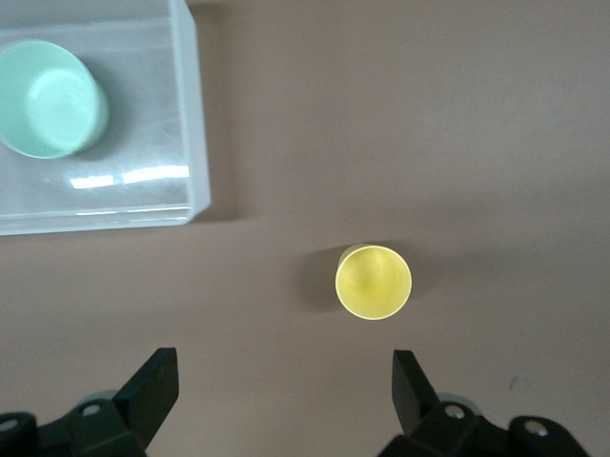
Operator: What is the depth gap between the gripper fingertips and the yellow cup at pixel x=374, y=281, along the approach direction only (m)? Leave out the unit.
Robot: 0.277
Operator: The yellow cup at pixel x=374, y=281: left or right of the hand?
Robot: right
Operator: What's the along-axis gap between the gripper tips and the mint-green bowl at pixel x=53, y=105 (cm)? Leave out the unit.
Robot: 27.8
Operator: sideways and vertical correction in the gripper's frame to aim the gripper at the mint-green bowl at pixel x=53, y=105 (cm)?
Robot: 28.6 to the left; 18.7 up
